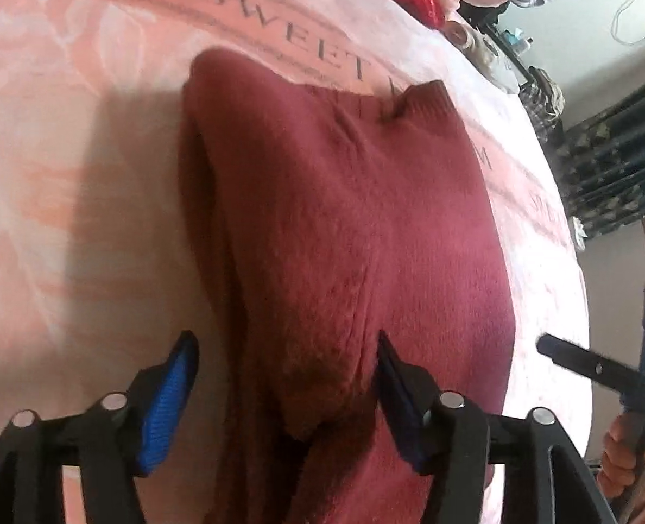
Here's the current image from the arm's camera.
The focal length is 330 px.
[request] How far into the scene is point (x=537, y=235), counting from the camera?
[A] 461 mm
[B] 739 mm
[C] 287 mm
[D] 179 mm
[reply] A
[request] Point (x=126, y=426) vs point (x=508, y=241), which is nearer the lens?
[A] point (x=508, y=241)
[B] point (x=126, y=426)
[reply] B
[request] Is it point (x=185, y=24) or point (x=311, y=437) that's closer to the camera?
[A] point (x=311, y=437)
[B] point (x=185, y=24)
[reply] A
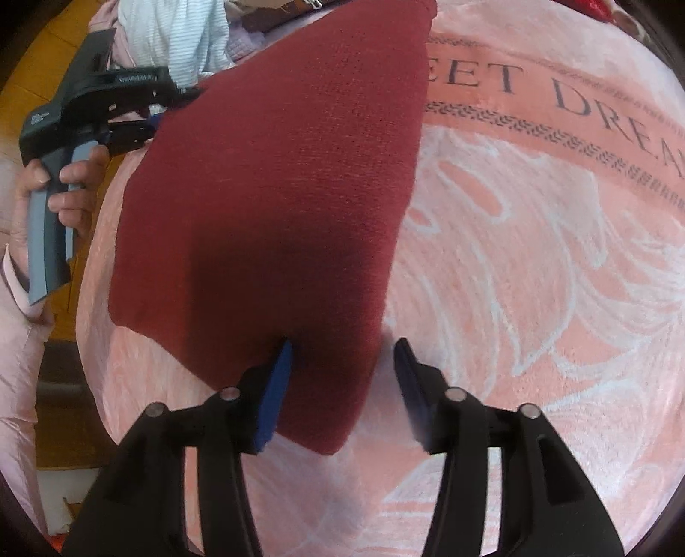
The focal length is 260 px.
[request] How far into the scene is point (x=428, y=284), counting from the camera?
[A] 561 mm
[B] 274 mm
[C] 66 mm
[D] 134 mm
[reply] D
[request] Point (x=269, y=165) vs point (x=361, y=391), which is nearer the lens?
[A] point (x=269, y=165)
[B] point (x=361, y=391)
[reply] B
[request] Is it point (x=425, y=467) or point (x=284, y=427) that's closer to the camera?
[A] point (x=284, y=427)
[B] point (x=425, y=467)
[reply] B
